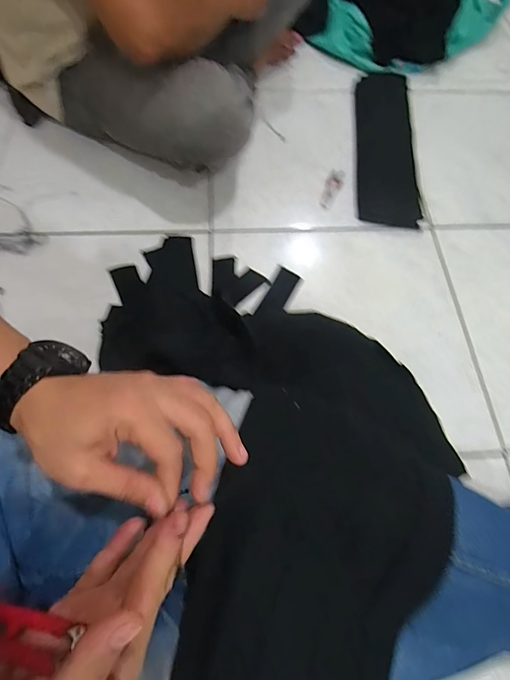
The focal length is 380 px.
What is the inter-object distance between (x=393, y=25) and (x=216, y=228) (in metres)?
0.680

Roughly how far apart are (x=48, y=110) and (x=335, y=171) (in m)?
0.553

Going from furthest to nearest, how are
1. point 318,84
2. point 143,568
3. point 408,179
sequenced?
point 318,84 > point 408,179 > point 143,568

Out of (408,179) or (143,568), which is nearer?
(143,568)

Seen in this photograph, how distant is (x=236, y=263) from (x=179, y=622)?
0.481 m

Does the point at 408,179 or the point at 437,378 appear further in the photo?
the point at 408,179

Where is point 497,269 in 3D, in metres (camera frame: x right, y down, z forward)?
(0.412, -0.120, 0.645)

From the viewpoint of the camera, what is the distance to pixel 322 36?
2.848 ft

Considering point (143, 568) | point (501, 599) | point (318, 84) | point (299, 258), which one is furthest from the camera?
point (318, 84)

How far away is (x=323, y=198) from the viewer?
2.297 feet

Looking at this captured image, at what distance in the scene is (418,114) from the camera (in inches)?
30.37

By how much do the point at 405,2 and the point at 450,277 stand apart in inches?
27.75

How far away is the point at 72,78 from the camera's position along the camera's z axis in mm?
607

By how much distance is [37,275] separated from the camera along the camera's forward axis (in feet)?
1.991

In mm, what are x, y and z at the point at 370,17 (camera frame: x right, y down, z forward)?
(268, -746, 878)

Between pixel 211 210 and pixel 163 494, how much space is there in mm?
548

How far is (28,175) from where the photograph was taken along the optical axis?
2.269ft

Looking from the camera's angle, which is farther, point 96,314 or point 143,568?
point 96,314

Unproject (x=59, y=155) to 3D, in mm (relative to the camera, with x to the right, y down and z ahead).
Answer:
(-372, -351, 721)

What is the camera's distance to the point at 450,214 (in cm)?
68.8

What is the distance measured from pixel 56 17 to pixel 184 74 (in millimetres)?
275

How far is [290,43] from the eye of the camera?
0.800 m

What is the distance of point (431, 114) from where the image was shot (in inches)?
30.90
